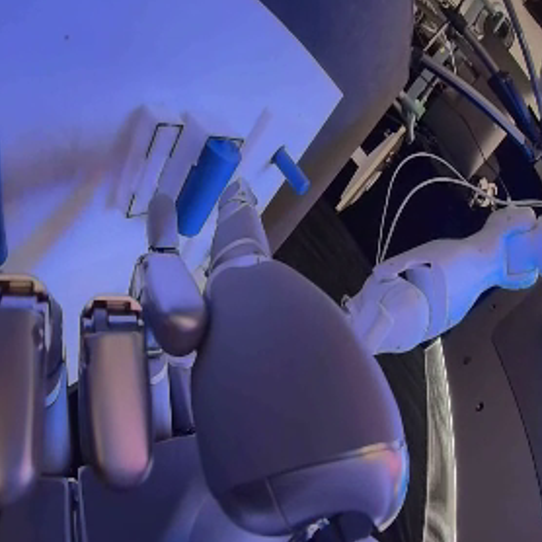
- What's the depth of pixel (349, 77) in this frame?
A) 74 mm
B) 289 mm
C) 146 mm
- B) 289 mm
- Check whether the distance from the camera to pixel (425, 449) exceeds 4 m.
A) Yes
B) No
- B) No
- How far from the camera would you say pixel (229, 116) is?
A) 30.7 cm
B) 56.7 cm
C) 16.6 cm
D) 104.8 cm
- C) 16.6 cm
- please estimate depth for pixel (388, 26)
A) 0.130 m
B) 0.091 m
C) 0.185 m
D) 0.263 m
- D) 0.263 m
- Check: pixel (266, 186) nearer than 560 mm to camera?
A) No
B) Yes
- B) Yes
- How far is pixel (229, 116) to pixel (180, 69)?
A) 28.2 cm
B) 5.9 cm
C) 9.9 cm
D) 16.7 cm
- B) 5.9 cm
